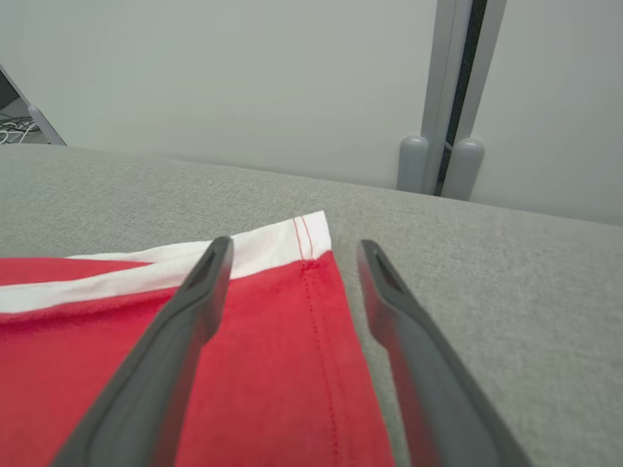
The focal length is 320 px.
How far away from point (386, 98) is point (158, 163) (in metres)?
0.300

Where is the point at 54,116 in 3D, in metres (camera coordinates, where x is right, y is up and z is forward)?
(-0.664, 0.304, 0.775)

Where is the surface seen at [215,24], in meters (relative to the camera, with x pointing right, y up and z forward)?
(-0.136, 0.296, 0.434)

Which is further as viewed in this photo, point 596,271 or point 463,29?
point 463,29

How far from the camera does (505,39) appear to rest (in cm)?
33.5

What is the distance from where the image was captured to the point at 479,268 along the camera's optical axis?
16.5 cm

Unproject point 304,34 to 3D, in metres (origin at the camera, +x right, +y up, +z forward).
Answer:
(-0.009, 0.256, 0.400)

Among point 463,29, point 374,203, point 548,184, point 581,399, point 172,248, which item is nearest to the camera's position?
point 581,399

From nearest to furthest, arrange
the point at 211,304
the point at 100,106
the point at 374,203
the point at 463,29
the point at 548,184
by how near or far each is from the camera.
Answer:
the point at 211,304 → the point at 374,203 → the point at 463,29 → the point at 548,184 → the point at 100,106

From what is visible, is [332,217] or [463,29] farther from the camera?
[463,29]

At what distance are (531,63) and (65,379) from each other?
0.474 meters

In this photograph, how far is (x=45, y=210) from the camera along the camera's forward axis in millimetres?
245

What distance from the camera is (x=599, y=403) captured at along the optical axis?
4.53 inches

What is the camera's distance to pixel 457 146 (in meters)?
0.438

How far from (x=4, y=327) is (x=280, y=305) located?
139mm

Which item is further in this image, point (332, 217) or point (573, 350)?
point (332, 217)

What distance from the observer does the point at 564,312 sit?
5.62 inches

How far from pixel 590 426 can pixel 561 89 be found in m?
0.374

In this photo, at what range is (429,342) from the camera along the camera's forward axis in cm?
7.0

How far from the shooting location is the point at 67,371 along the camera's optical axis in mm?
132

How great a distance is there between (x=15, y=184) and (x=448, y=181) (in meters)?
0.524

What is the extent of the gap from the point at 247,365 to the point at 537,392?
4.40 inches

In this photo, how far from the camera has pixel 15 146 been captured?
0.365m
